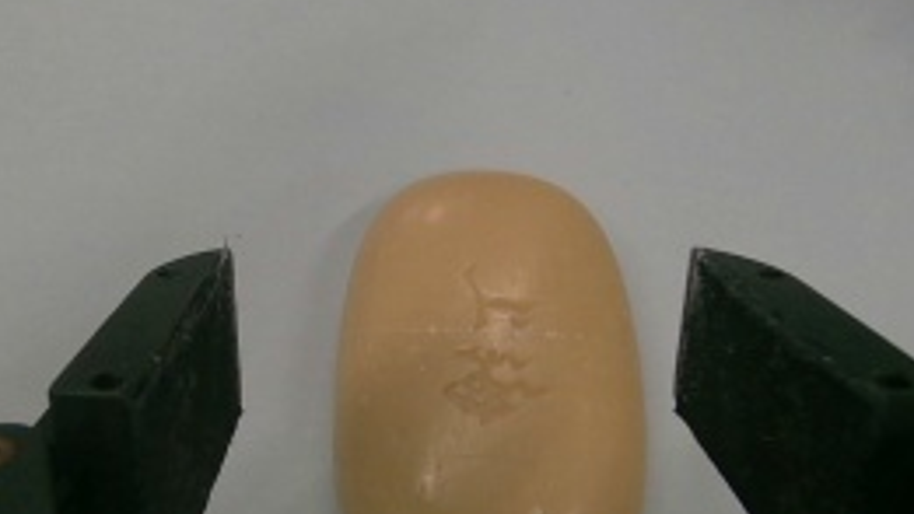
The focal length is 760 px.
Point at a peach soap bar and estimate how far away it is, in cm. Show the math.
Location: (492, 396)
Endpoints: (337, 403), (642, 403)
Size in pixels = 642 - 337 = 305 px
Physical size ≈ 5.5 cm
Depth = focal length × physical size / size in pixels = 760 × 5.5 / 305 = 13.7 cm
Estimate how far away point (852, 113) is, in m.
0.190
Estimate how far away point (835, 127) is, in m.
0.187
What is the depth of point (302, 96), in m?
0.200
